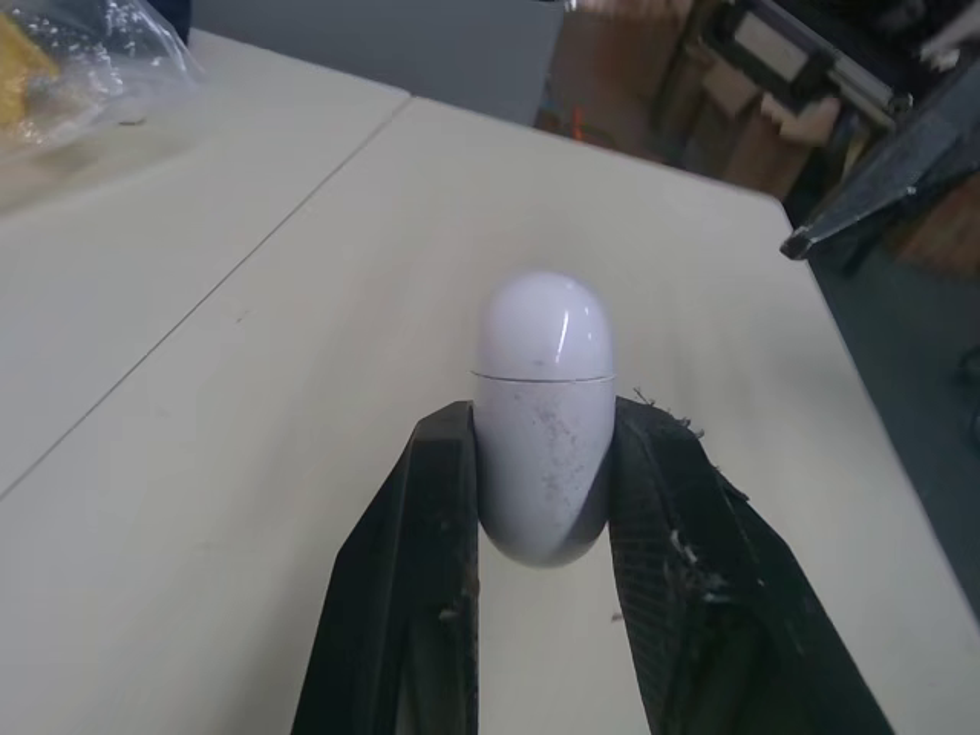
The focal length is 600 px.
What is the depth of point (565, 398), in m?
0.08
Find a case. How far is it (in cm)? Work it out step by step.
Location: (542, 414)
Edges: (544, 273), (544, 567)
Size in the image = 567 - 273 = 294 px
True size ~ 4.0 cm
Depth = focal length * true size / size in the image = 600 * 4.0 / 294 = 8.2 cm
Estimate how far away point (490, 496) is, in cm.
8.1
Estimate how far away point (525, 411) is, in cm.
7.9
